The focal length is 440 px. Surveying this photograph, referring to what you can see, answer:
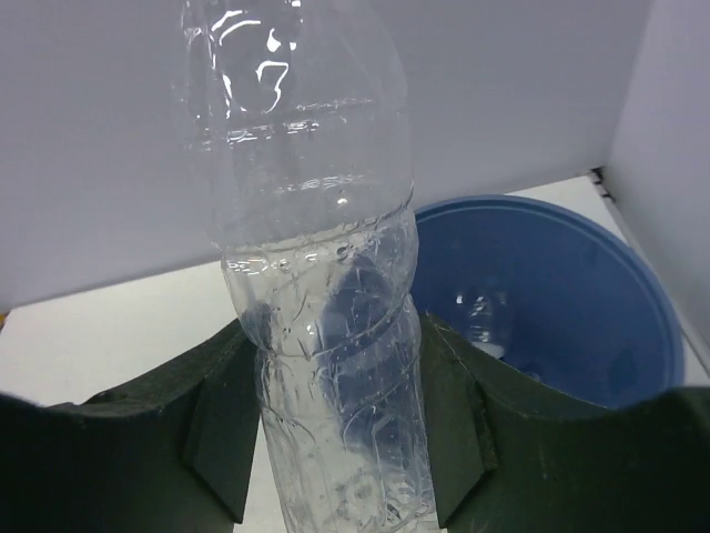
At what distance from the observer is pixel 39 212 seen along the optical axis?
659mm

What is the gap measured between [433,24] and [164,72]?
31.2cm

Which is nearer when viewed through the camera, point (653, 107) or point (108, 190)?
point (653, 107)

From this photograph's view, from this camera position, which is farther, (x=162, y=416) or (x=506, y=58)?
(x=506, y=58)

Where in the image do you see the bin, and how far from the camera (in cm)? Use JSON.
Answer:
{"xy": [599, 289], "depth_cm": 34.3}

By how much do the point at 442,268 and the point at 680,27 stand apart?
0.377 meters

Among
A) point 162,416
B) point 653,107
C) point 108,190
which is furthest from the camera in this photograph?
point 108,190

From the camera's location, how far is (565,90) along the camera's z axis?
1.887 ft

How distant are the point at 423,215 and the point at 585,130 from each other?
1.339 feet

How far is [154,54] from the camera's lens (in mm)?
484

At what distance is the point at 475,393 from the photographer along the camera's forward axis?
0.082 meters

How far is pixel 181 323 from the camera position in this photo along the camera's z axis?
0.716m

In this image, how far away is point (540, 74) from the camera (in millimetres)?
553

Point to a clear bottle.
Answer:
[484,318]

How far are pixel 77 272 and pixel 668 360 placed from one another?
870 millimetres

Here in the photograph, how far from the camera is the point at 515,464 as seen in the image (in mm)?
61

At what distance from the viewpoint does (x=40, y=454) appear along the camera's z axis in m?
0.044

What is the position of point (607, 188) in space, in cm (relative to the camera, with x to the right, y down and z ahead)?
(41.0, -12.4, 69.7)

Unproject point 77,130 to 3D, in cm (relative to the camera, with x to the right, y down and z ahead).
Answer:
(-35.2, -17.2, 55.2)
